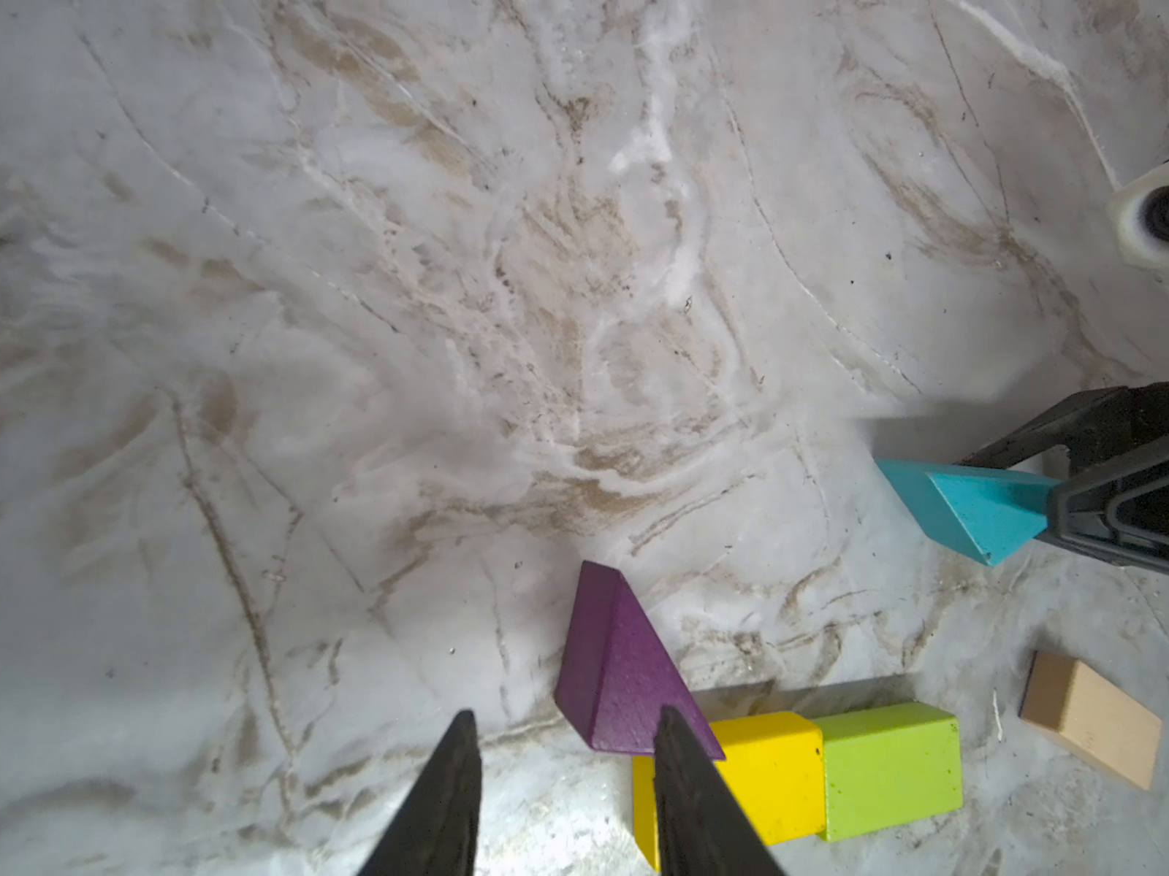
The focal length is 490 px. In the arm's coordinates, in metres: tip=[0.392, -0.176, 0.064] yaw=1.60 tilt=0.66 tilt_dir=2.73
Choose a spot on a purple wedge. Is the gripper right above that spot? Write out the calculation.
Purple wedge: pixel (619, 666)
Spot straight below the gripper: (512, 658)
Error right in the picture ≈ 0.021 m
Error up in the picture ≈ 0.003 m
Picture right, in the arm's axes = (cos(yaw), sin(yaw)) = (cos(1.60), sin(1.60)) = (-0.029, 1.000)
Picture up, in the arm's axes = (-sin(yaw), cos(yaw)) = (-1.000, -0.029)
Move = error right · picture right + error up · picture up = 0.021 · (-0.029, 1.000) + 0.003 · (-1.000, -0.029) = (-0.004, 0.021) m
New position = tip + move = (0.392, -0.176) + (-0.004, 0.021) = (0.388, -0.155) m
Length of the move = √((-0.004)² + 0.021²) = 0.021 m
Lined up (within 0.02 m)? 0.021 ≥ 0.02, so no
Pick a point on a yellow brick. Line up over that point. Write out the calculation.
Yellow brick: pixel (773, 775)
Spot straight below the gripper: (512, 658)
Error right in the picture ≈ 0.078 m
Error up in the picture ≈ -0.035 m
Picture right, in the arm's axes = (cos(yaw), sin(yaw)) = (cos(1.60), sin(1.60)) = (-0.029, 1.000)
Picture up, in the arm's axes = (-sin(yaw), cos(yaw)) = (-1.000, -0.029)
Move = error right · picture right + error up · picture up = 0.078 · (-0.029, 1.000) + (-0.035) · (-1.000, -0.029) = (0.033, 0.079) m
New position = tip + move = (0.392, -0.176) + (0.033, 0.079) = (0.425, -0.097) m
Length of the move = √(0.033² + 0.079²) = 0.086 m
Lined up before the move (within 0.02 m)? 0.086 ≥ 0.02, so no
